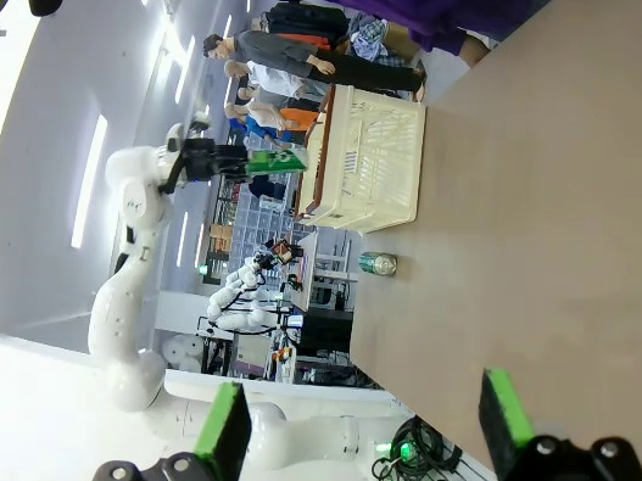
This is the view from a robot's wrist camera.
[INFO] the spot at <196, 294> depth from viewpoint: 5629 mm.
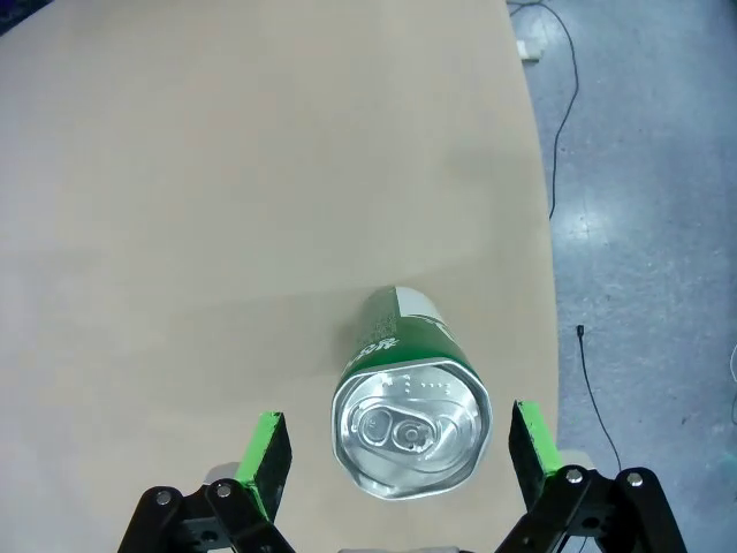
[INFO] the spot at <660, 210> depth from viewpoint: 1012 mm.
